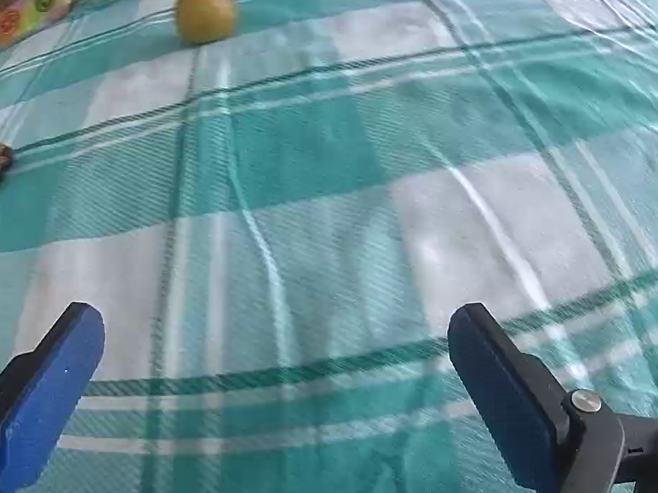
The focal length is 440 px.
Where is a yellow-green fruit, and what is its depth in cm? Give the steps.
Position in the image: (207, 11)
Edge pixels: (174, 16), (236, 7)
Size in the image = sqrt((236 - 174)^2 + (16 - 7)^2) = 63 px
Physical size: about 4.6 cm
Distance = focal length * physical size / size in the image = 440 * 4.6 / 63 = 32.1 cm
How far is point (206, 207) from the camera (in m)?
0.20
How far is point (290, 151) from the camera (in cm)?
21.5
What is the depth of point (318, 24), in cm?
30.5
